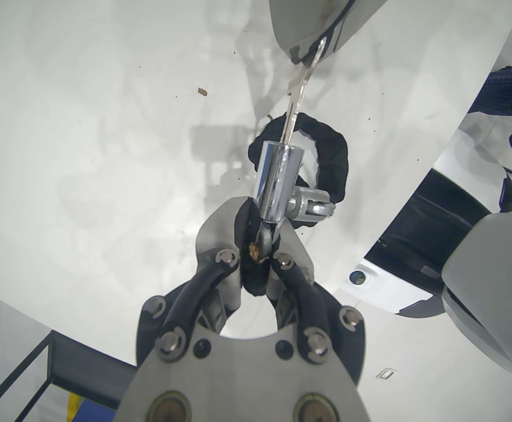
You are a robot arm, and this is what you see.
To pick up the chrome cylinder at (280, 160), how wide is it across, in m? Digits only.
0.017
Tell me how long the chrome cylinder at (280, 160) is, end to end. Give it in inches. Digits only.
1.4
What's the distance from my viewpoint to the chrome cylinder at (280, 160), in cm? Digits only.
7.7
